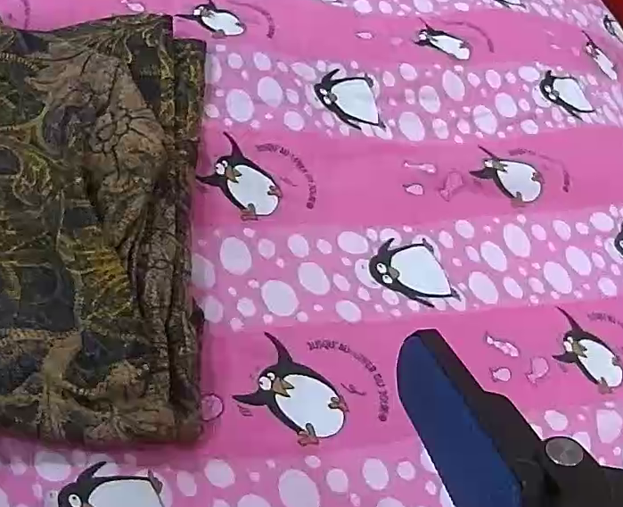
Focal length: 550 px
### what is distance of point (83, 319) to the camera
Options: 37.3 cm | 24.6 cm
24.6 cm

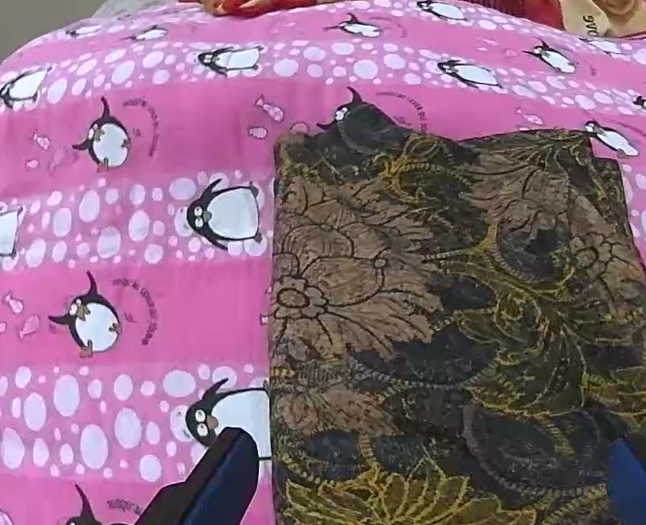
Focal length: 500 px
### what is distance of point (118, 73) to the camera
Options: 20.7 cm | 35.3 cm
35.3 cm

